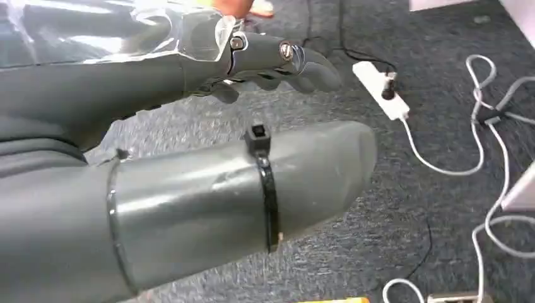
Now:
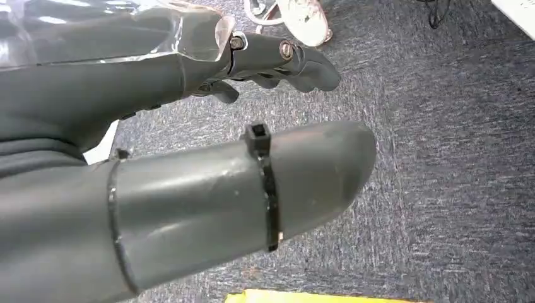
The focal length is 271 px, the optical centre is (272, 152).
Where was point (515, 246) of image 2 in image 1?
[363, 250]
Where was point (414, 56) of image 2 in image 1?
[304, 103]
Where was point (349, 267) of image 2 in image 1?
[243, 278]
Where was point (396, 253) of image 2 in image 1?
[282, 262]
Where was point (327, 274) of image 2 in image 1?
[223, 286]
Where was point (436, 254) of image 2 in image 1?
[312, 260]
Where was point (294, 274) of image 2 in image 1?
[193, 290]
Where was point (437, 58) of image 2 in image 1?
[320, 106]
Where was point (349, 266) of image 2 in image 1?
[243, 277]
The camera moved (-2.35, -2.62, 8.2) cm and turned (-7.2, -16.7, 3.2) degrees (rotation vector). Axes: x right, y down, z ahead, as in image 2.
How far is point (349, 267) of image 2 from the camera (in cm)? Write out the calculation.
In image 1: (243, 278)
Lens distortion: small
With the camera's turn undone = (243, 278) rotated by (7.2, 16.7, -3.2) degrees = (328, 239)
Parallax in y = 239 − 267 = -28 px
Pixels from centre = 239 − 152 = 87 px
Depth = (focal length × move down − pixels from centre × move ahead) ÷ parallax = (271 × (-2.62) − 87 × 8.2) ÷ (-28) = (-710.02 − 713.4) ÷ (-28) = -1423.42 ÷ (-28) = 50.8 cm
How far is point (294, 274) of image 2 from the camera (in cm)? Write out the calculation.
In image 1: (193, 290)
Lens distortion: small
With the camera's turn undone = (193, 290) rotated by (7.2, 16.7, -3.2) degrees = (282, 247)
Parallax in y = 247 − 274 = -27 px
Pixels from centre = 247 − 152 = 95 px
Depth = (focal length × move down − pixels from centre × move ahead) ÷ parallax = (271 × (-2.62) − 95 × 8.2) ÷ (-27) = (-710.02 − 779) ÷ (-27) = -1489.02 ÷ (-27) = 55.1 cm
